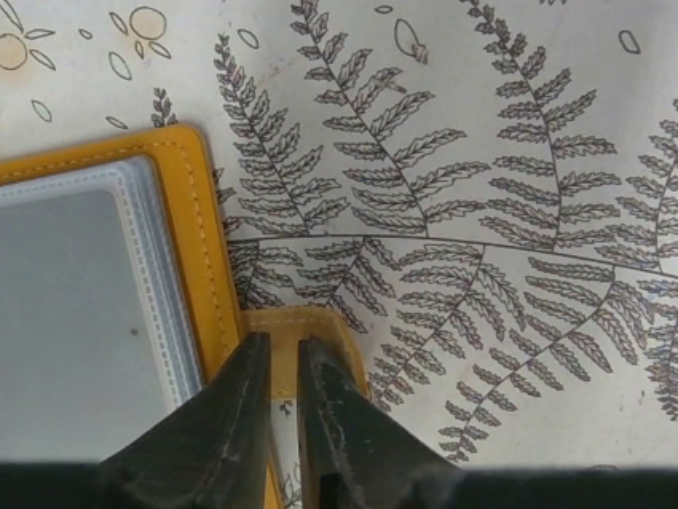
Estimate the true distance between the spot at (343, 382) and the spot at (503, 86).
6.5 cm
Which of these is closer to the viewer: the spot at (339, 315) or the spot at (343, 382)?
The spot at (343, 382)
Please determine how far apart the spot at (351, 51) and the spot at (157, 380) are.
8.1 cm
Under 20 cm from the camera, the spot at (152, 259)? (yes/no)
Yes
